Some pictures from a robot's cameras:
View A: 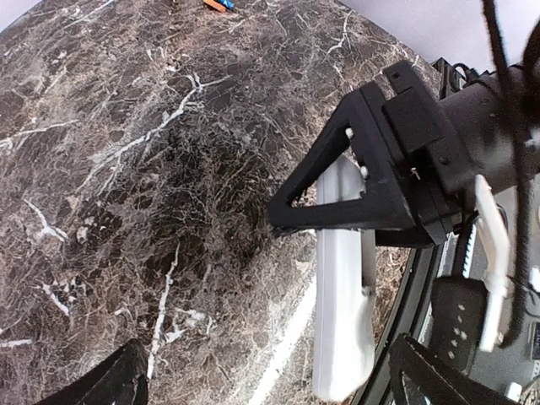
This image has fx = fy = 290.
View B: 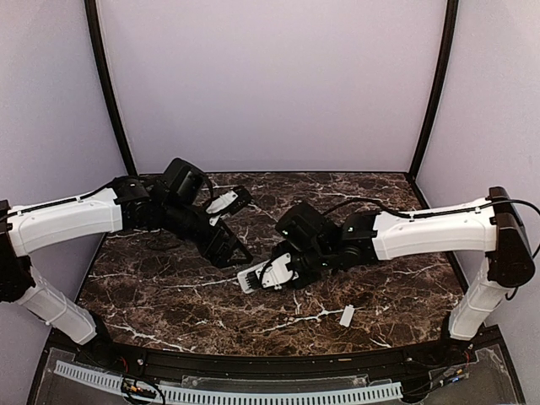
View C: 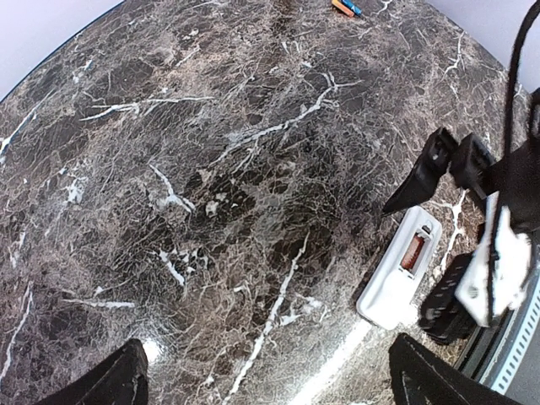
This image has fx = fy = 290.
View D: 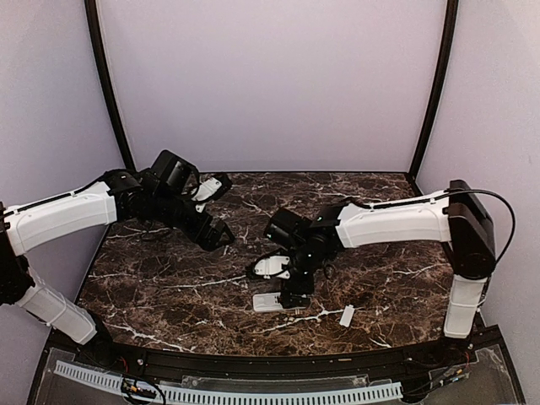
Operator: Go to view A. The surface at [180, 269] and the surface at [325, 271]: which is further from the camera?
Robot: The surface at [180, 269].
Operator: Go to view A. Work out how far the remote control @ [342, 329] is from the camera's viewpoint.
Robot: 12.8 cm.
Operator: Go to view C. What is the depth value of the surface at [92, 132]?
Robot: 29.6 cm.
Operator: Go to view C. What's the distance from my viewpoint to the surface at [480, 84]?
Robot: 37.8 cm.
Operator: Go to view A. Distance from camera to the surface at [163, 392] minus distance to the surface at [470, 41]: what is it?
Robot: -23.7 cm.
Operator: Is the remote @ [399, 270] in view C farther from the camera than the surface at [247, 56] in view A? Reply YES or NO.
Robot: NO.
